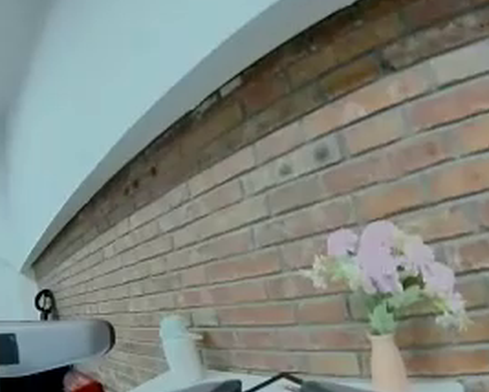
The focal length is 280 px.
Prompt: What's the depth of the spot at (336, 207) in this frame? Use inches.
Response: 18.9

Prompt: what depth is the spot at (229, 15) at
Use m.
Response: 0.458

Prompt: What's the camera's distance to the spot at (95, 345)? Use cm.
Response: 16.1

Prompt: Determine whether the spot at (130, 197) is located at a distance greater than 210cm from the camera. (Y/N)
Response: N.

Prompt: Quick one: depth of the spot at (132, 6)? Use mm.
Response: 653

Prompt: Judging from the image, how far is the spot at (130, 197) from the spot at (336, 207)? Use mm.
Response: 729

